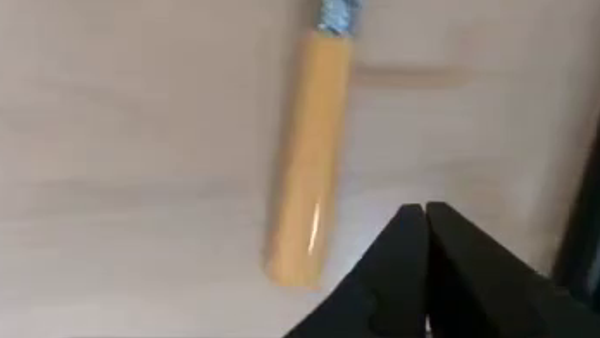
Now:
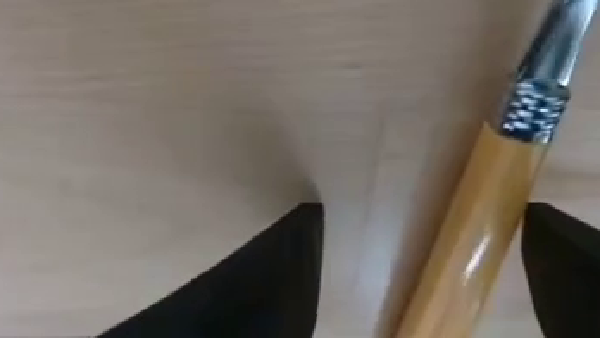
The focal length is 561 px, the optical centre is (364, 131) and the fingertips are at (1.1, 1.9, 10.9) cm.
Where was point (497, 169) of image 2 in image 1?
[320, 58]
